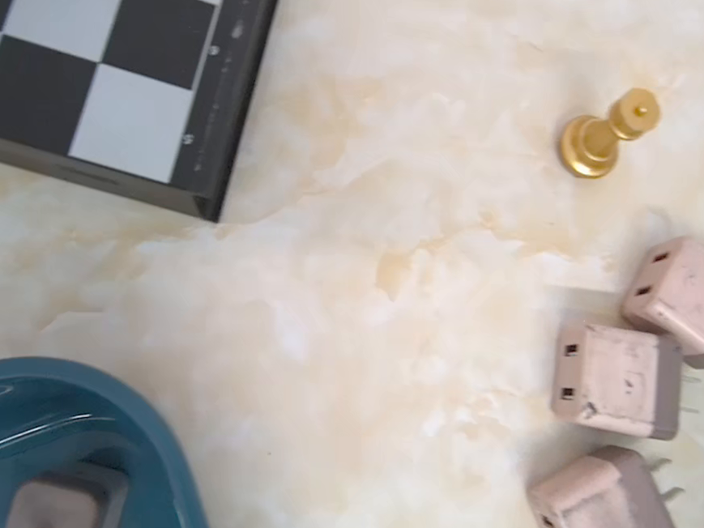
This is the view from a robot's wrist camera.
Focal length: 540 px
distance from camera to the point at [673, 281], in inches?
9.3 inches
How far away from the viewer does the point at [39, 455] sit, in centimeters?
21.1 centimeters
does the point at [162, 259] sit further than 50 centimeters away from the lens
no
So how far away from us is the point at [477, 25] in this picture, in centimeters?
27.7 centimeters
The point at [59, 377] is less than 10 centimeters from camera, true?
no
